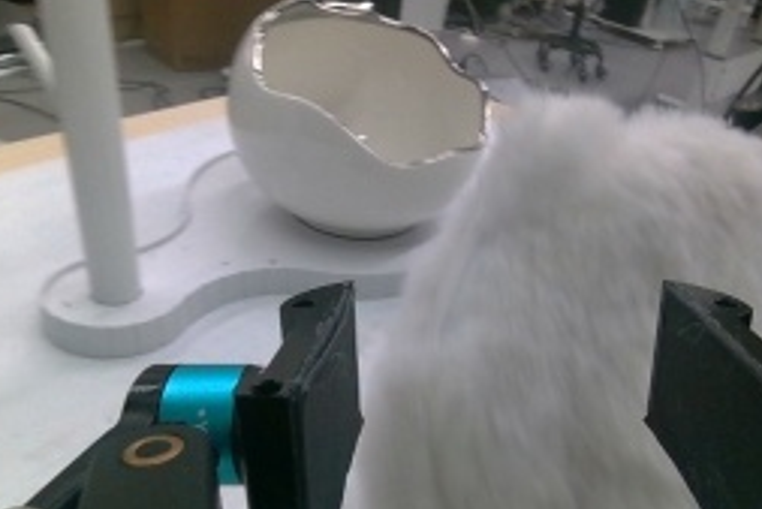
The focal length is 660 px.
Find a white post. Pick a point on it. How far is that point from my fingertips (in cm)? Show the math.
Where the fingertips would meet: at (504, 371), depth ≈ 11.4 cm
White post: at (61, 19), depth ≈ 21.3 cm
Ahead = object depth − fingertip depth = 21.3 − 11.4 = 9.9 cm
Right of the fingertips ≈ -13.7 cm
Down from the fingertips ≈ -10.9 cm
Straight-line distance = √(ahead² + right² + down²) = √(9.9² + (-13.7)² + (-10.9)²) = 20.1 cm
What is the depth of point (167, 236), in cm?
32.3
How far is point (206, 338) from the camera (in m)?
0.288
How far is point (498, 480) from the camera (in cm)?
14.5
